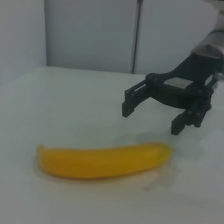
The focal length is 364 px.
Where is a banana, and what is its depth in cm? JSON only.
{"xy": [103, 160], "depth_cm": 46.2}
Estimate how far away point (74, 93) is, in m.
0.798
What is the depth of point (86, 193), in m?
0.439
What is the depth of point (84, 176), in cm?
46.1
